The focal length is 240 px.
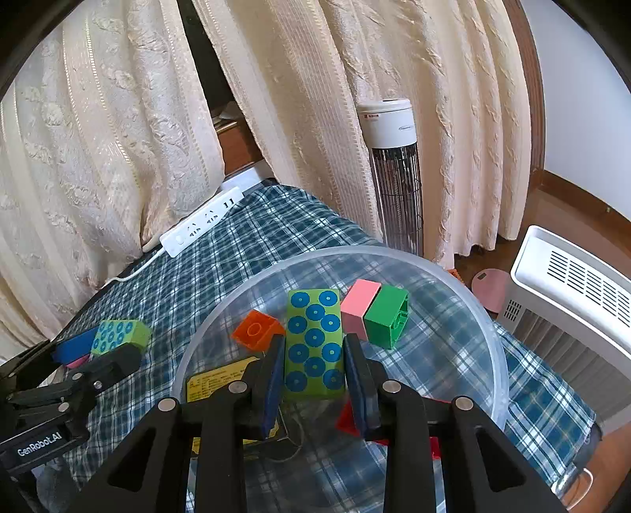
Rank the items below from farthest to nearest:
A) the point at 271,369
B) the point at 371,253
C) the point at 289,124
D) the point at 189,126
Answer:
1. the point at 289,124
2. the point at 189,126
3. the point at 371,253
4. the point at 271,369

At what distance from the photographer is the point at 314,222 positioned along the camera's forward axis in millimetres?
312

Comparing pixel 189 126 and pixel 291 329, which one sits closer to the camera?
pixel 291 329

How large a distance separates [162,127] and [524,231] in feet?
5.542

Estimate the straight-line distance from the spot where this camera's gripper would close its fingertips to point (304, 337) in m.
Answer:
0.016

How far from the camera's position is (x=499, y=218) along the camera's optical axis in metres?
0.885

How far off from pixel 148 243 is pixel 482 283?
4.114 ft

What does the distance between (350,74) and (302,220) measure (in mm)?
371

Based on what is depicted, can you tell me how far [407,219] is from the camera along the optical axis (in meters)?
0.589

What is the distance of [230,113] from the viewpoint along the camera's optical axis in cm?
43.0

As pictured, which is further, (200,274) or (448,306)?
(200,274)

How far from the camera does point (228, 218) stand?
1.414ft

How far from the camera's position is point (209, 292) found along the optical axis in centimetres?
27.7

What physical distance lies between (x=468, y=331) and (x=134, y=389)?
334 millimetres

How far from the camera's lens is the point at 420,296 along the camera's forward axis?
18.3 cm

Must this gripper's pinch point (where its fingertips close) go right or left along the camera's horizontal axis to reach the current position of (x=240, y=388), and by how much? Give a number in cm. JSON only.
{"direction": "left", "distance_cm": 2.8}

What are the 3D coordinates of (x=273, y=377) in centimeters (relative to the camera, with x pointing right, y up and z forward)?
(-1.7, -3.8, 8.6)

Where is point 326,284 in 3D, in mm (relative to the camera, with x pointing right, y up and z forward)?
(8, -6, 226)

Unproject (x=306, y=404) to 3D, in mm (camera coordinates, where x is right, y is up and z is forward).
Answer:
(-8, -87, 151)

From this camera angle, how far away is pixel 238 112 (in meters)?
0.426

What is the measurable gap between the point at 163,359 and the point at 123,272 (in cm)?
39.4

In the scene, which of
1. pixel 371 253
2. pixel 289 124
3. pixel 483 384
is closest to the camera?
pixel 483 384

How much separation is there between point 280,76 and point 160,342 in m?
0.498

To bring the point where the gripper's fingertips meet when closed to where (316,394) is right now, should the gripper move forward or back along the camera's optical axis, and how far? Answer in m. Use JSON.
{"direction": "back", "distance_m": 0.029}

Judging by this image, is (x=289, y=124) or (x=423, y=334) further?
(x=289, y=124)

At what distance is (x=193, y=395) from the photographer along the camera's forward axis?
5.34 inches

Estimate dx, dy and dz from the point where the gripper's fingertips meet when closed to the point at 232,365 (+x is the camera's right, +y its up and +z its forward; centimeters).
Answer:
(-5.8, -2.3, 2.0)
